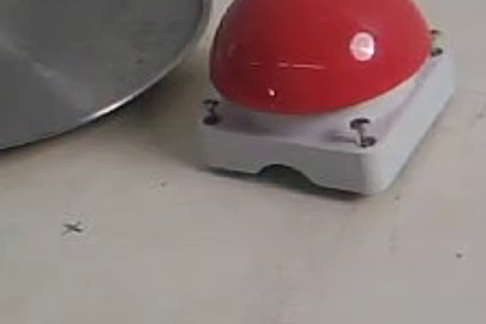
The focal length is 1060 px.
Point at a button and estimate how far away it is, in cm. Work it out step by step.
Location: (318, 39)
Opposite edges: (211, 52), (449, 95)
Span in pixels = √((449 − 211)² + (95 − 52)²) = 242 px
Real span ≈ 10.3 cm
Distance = focal length × real span / span in pixels = 1060 × 10.3 / 242 = 45.1 cm
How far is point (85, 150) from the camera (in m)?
0.49
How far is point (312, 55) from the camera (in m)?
0.41
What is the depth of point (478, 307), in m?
0.37
